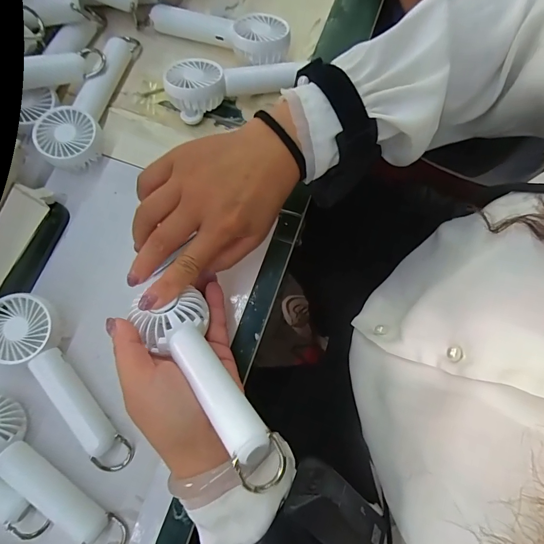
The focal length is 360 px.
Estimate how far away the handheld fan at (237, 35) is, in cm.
37.0
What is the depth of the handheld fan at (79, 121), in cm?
35.8
